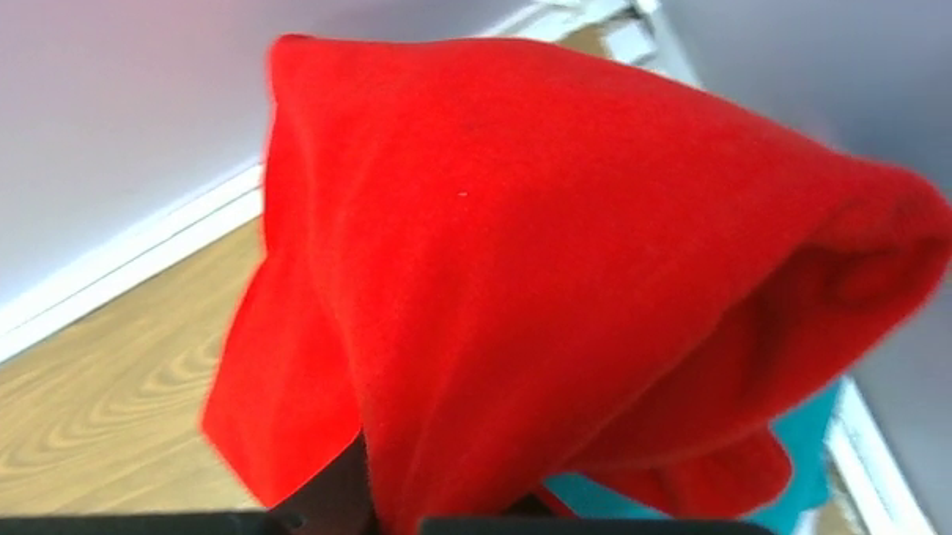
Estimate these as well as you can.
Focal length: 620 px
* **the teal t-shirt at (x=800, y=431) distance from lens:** 8 inches.
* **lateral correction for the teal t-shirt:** Right.
